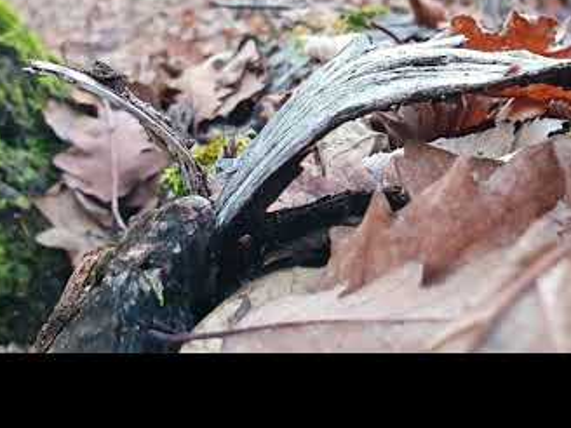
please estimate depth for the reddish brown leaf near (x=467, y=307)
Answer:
Roughly 37.7 cm.
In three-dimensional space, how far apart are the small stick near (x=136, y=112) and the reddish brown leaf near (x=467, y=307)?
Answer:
Straight line: 17.4 cm.
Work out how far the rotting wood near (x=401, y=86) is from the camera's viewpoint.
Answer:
I'd estimate 47.6 cm.
